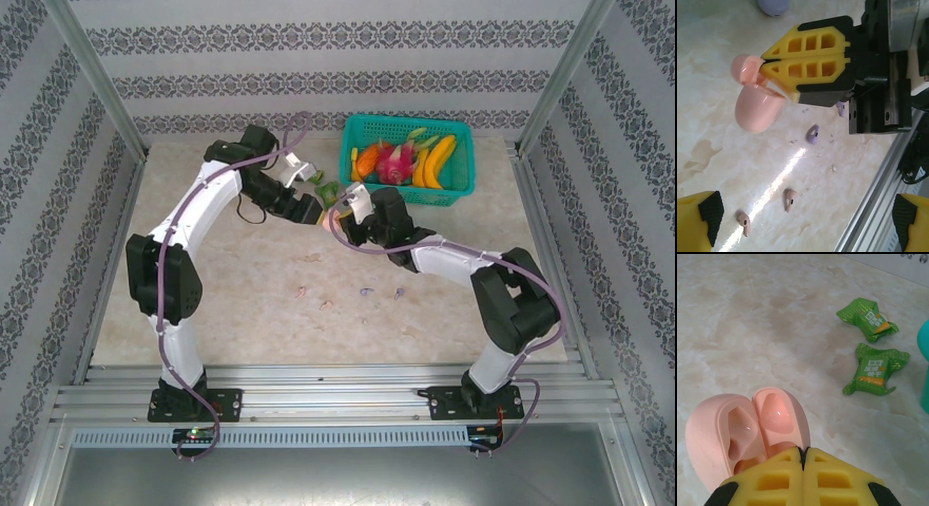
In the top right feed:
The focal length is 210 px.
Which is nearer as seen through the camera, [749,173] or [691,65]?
[691,65]

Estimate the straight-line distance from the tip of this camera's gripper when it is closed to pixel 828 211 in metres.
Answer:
0.286

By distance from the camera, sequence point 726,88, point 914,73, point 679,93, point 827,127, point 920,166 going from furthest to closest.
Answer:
point 920,166, point 827,127, point 726,88, point 679,93, point 914,73

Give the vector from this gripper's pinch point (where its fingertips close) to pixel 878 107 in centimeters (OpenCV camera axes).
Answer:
(5.3, -4.8, 5.8)

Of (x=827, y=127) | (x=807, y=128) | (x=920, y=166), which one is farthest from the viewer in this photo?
(x=920, y=166)

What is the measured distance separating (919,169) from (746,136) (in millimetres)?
457

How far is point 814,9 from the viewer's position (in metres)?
0.350

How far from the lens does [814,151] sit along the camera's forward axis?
34.1 cm

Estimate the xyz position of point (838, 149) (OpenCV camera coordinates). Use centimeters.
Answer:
(6.4, 4.2, 37.1)

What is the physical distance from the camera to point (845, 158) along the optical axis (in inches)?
15.00

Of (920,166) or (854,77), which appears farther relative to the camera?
(920,166)

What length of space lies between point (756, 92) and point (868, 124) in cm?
8.5

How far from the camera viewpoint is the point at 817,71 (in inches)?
5.51

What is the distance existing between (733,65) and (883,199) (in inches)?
16.88

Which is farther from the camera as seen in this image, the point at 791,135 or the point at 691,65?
the point at 791,135

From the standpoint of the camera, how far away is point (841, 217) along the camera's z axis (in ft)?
1.214

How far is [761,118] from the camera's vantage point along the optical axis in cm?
13.8

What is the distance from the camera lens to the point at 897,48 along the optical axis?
0.426 feet

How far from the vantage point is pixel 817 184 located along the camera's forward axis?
0.342 m

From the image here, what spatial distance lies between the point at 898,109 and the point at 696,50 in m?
0.234

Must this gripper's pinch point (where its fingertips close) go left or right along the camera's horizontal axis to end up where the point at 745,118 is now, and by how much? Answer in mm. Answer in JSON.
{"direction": "left", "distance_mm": 39}

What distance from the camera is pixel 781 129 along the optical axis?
0.308m

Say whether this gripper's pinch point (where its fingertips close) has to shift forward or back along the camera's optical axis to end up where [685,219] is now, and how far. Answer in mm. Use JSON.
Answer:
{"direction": "back", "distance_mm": 25}

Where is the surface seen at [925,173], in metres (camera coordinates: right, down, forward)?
(0.332, 0.129, 0.550)

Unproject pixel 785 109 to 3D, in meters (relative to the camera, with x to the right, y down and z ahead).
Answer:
(-0.026, -0.025, 0.313)

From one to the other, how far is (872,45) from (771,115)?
84mm

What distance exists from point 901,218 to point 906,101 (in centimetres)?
7.4
